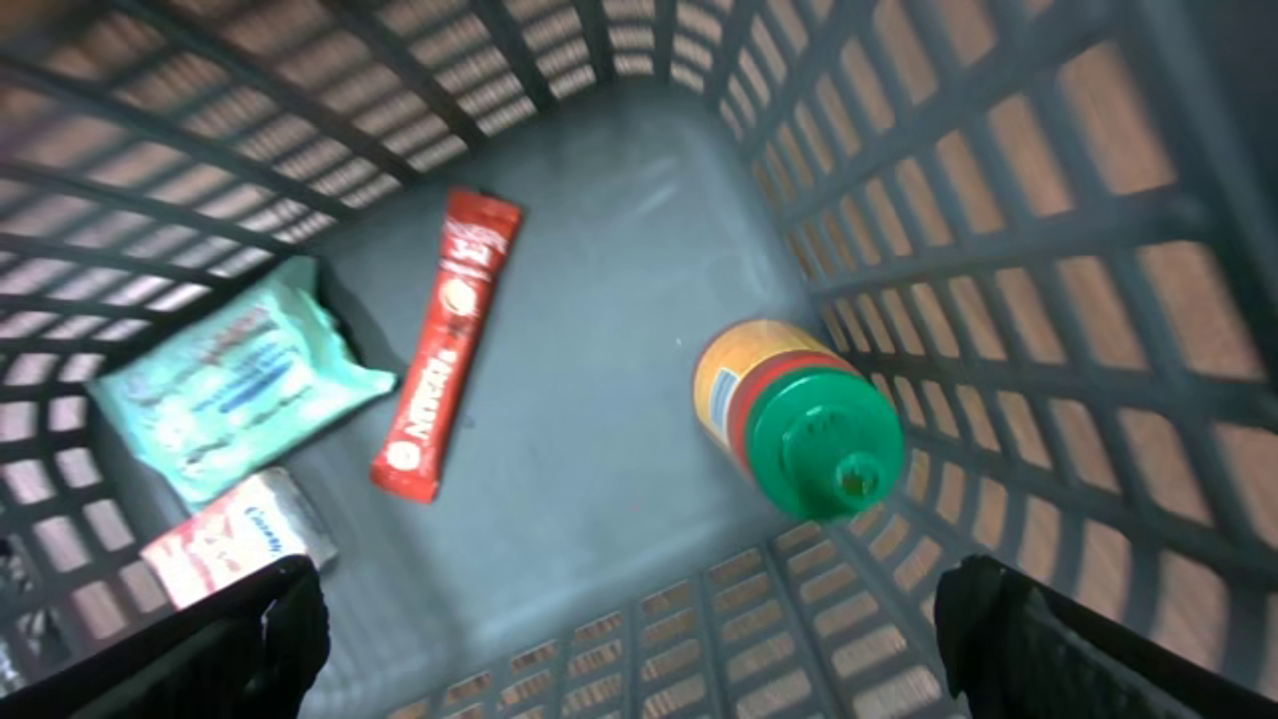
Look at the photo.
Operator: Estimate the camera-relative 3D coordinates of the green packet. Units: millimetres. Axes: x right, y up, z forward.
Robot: (-192, -12, 311)
